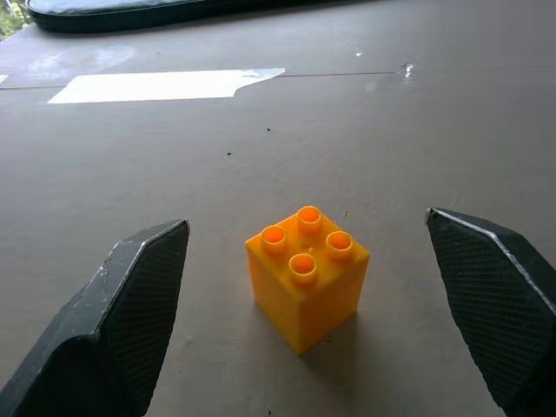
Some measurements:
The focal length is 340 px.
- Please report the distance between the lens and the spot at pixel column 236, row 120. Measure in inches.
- roughly 10.8 in
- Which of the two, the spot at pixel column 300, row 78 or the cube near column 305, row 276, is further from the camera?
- the spot at pixel column 300, row 78
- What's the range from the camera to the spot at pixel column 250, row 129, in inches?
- roughly 10.3 in
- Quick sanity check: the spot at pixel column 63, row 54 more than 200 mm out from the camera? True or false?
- true
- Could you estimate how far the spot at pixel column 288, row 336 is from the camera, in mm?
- roughly 127 mm
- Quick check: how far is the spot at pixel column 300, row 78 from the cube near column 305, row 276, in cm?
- roughly 27.2 cm
